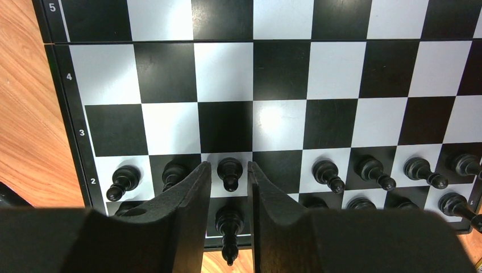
### Determine the left-right offset of the black pawn near (417, 170) from the fingertips.
It comes to 4.7 inches right.

### Determine the left-right offset of the board near (282, 83) from the fingertips.
It comes to 1.2 inches right.

### In the direction the gripper is pointing, how far off is the board near (282, 83)?
It's 1.2 inches.

